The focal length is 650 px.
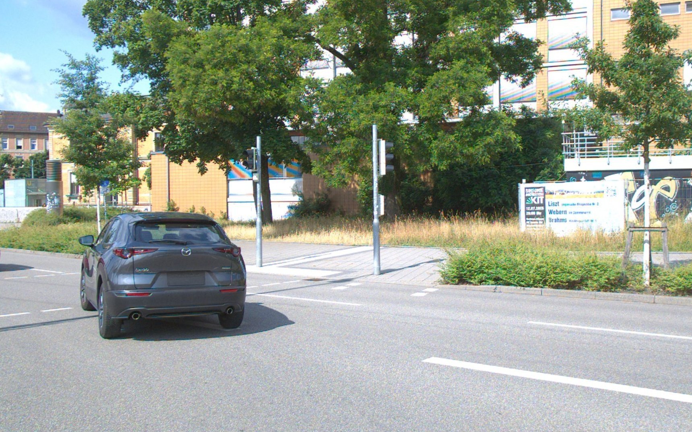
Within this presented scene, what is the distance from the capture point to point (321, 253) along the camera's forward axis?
21.4 m

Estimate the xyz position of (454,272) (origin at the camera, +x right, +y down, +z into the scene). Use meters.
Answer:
(2.29, 1.14, 13.76)

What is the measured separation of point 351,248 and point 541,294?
10489 millimetres

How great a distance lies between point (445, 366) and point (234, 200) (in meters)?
38.6

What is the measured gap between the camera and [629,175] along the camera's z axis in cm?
2161

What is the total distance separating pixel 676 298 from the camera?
1100 cm

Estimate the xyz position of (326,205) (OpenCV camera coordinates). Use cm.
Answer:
(-126, -61, 4125)

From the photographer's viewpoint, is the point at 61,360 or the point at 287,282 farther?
the point at 287,282

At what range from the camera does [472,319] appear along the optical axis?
370 inches

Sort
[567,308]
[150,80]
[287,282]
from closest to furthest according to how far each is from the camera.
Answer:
1. [567,308]
2. [287,282]
3. [150,80]

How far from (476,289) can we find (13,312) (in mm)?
8401

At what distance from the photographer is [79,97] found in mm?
23570

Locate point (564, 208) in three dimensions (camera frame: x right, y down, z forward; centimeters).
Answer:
(734, -24, 2165)

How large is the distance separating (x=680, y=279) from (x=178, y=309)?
8.62m

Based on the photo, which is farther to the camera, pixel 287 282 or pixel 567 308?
pixel 287 282

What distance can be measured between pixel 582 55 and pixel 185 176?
37.0 meters

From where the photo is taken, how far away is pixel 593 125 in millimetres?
12286

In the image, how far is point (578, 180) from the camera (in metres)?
21.5

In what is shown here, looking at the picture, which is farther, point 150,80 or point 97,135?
point 150,80

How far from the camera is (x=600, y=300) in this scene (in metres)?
11.4

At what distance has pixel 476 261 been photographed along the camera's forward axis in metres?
13.5

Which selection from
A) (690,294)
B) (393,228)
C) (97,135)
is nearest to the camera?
(690,294)

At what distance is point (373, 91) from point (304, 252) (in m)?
6.63
